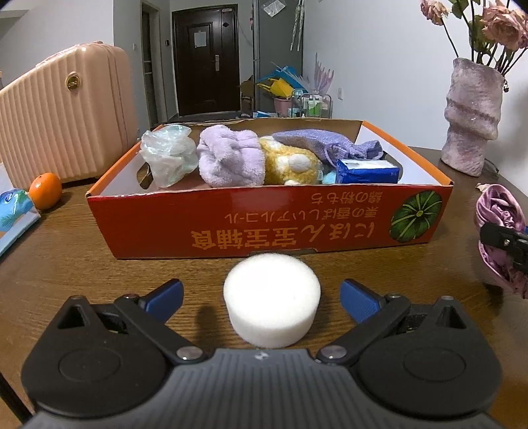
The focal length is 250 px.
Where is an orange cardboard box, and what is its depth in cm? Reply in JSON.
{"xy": [264, 224], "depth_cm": 19.1}
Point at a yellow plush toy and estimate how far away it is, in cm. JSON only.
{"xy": [290, 165], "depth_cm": 26.7}
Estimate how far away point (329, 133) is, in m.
0.27
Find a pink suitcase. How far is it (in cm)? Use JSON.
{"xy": [63, 115], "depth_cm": 26.9}
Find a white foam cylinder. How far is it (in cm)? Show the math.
Pixel: (271, 299)
Edge pixels: (224, 301), (319, 301)
Span in the image = 319 - 224 = 95 px
Real span ≈ 5.7 cm
Depth = focal length * real span / span in the image = 250 * 5.7 / 95 = 15.0 cm
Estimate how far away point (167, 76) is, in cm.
348.7
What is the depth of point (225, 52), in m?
3.67
